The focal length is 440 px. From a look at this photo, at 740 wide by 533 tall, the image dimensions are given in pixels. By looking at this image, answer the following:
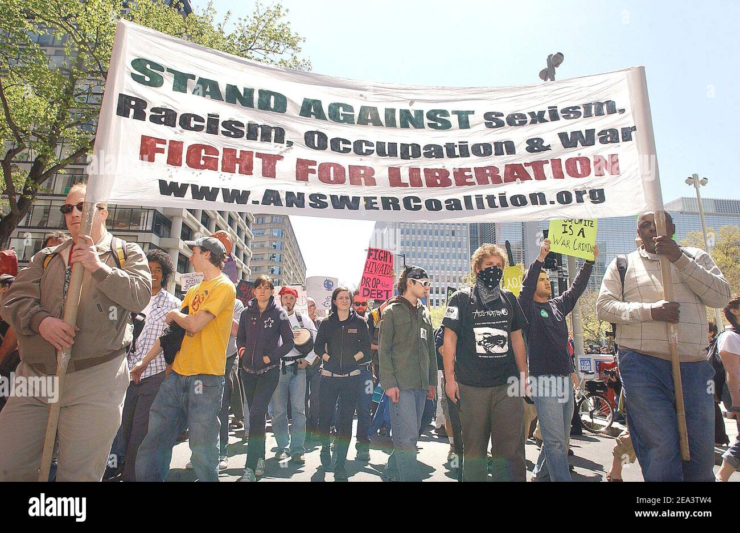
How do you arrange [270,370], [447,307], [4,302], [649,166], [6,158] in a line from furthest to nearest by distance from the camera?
[6,158]
[270,370]
[447,307]
[649,166]
[4,302]

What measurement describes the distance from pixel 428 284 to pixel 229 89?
8.63 feet

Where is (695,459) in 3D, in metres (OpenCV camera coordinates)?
(2.12, 1.26, 2.86)

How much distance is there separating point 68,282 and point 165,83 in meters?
1.58

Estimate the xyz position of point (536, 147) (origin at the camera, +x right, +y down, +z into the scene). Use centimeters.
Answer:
(140, -100, 369)

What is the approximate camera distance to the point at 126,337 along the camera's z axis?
2.88 meters

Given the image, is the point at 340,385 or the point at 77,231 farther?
the point at 340,385

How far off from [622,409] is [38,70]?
58.7 ft

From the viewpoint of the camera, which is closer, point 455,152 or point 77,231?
point 77,231

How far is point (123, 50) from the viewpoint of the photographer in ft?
10.2

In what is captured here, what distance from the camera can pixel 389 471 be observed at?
483 centimetres

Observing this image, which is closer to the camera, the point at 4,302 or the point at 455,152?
the point at 4,302

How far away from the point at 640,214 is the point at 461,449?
304 centimetres

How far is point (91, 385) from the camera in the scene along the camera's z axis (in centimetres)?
259

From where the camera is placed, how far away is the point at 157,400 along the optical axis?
3.59m

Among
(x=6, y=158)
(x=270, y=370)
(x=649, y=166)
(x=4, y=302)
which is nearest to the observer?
(x=4, y=302)

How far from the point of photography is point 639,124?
11.2 feet

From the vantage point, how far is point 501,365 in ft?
11.8

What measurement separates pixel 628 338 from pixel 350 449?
174 inches

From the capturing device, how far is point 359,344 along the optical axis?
18.1 feet

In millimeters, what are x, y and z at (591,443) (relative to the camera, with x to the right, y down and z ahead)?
(3500, 2795, 6945)

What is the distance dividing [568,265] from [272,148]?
26.9ft

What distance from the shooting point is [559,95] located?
3.76 m
